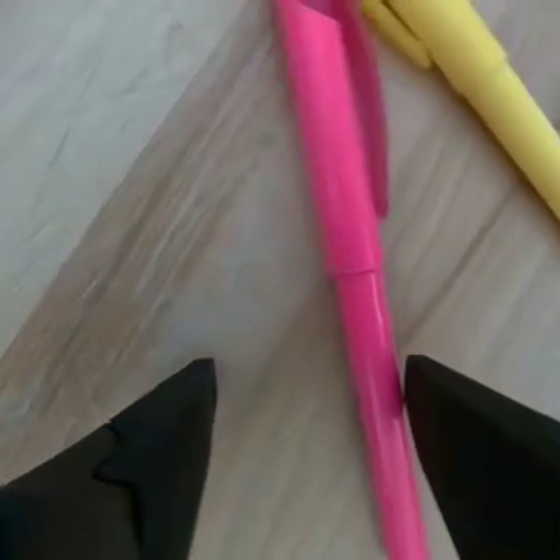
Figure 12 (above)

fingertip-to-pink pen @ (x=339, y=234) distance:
3.1 cm
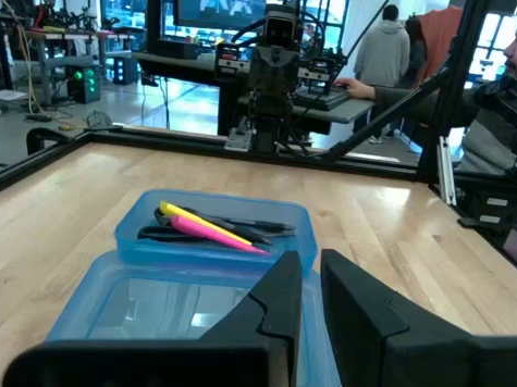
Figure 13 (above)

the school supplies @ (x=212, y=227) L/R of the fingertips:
left
